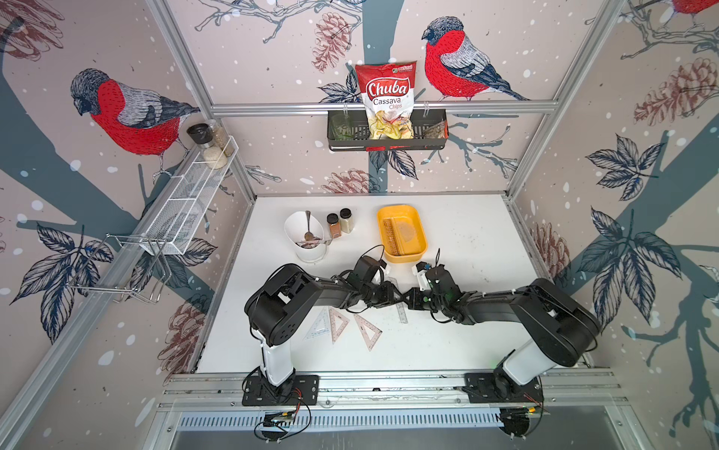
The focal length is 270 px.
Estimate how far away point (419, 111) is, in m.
0.923
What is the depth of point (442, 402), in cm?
73.3
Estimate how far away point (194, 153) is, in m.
0.861
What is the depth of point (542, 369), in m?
0.540
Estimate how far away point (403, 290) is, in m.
0.939
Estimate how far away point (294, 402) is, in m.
0.724
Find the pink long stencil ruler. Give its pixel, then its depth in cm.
(390, 230), 109.4 cm
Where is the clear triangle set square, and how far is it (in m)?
(314, 332), 0.850 m
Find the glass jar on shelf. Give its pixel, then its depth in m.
(221, 137), 0.863 m
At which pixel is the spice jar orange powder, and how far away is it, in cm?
(335, 227), 104.7 cm
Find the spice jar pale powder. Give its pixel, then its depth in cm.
(346, 221), 103.6 cm
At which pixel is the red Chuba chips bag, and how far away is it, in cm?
(388, 97), 83.0 cm
